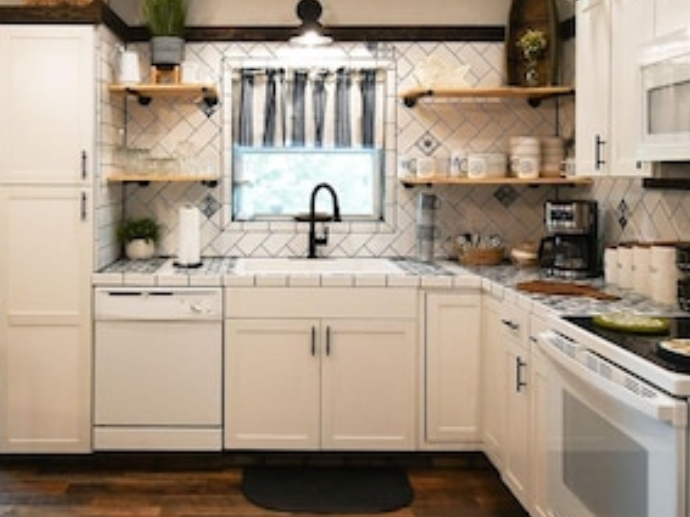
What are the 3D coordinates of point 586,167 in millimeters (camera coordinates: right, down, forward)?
(1020, -413, 2906)

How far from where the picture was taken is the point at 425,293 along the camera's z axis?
3.29 m

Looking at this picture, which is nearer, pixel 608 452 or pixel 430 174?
pixel 608 452

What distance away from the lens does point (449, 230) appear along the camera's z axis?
3.87 metres

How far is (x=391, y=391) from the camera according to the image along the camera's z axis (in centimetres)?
332

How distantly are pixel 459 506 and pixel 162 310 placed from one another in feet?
5.25

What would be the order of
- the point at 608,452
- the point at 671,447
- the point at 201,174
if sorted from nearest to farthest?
the point at 671,447
the point at 608,452
the point at 201,174

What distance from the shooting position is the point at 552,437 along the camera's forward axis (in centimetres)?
241

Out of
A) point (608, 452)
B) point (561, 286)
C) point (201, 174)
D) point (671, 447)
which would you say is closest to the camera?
point (671, 447)

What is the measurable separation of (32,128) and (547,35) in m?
2.76

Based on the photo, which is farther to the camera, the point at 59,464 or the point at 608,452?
the point at 59,464

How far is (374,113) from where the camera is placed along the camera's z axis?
3727 millimetres

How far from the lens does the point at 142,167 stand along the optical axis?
3.47 metres

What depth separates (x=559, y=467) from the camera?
2.34m

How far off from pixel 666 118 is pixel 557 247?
4.06 ft

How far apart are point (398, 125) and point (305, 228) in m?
0.81

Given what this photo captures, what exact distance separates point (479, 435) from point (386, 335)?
25.9 inches

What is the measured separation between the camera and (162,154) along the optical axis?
3.63m

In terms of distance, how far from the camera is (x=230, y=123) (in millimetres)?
3636

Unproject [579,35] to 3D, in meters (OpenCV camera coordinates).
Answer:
(1.03, -1.01, 2.92)

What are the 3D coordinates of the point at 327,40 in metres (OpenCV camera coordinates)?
(-0.09, -1.09, 3.11)

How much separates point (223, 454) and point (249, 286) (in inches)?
33.6
